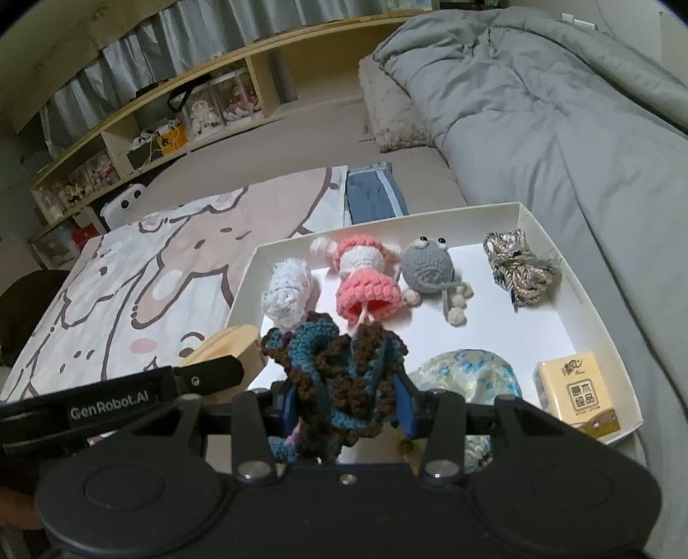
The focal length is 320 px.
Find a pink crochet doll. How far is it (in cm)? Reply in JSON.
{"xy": [366, 280], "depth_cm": 28.8}
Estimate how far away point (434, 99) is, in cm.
49.7
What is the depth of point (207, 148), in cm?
96.7
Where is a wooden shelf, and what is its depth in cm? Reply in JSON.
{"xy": [258, 73], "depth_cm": 87.3}
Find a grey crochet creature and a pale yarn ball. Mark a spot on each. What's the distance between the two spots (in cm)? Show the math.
Grey crochet creature: at (428, 267), depth ≈ 28.7 cm
Pale yarn ball: at (287, 293), depth ≈ 31.4 cm
Offset across the image ≈ 13.6 cm
Depth offset = 31.4 - 28.7 = 2.7 cm
Distance = sqrt(offset across the image^2 + depth offset^2) = sqrt(13.6^2 + 2.7^2) = 13.9 cm
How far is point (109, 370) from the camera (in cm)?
33.8
